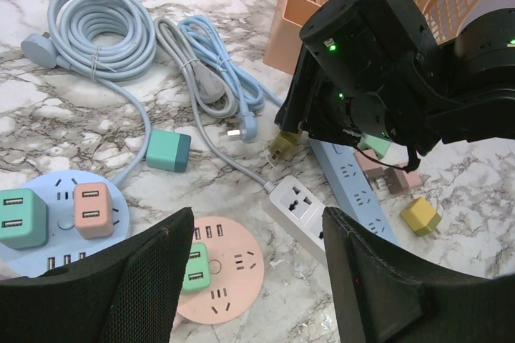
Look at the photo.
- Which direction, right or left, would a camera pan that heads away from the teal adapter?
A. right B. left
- A. right
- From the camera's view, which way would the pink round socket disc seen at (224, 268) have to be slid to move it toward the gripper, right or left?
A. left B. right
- B. right
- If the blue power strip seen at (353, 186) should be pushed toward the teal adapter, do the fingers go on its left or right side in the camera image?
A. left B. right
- B. right
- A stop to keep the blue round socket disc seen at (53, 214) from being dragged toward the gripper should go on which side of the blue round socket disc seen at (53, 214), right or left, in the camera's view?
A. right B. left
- A. right
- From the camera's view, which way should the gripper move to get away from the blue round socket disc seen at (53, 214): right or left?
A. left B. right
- B. right
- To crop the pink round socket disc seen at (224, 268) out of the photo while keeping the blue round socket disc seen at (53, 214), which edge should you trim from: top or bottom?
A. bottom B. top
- A. bottom
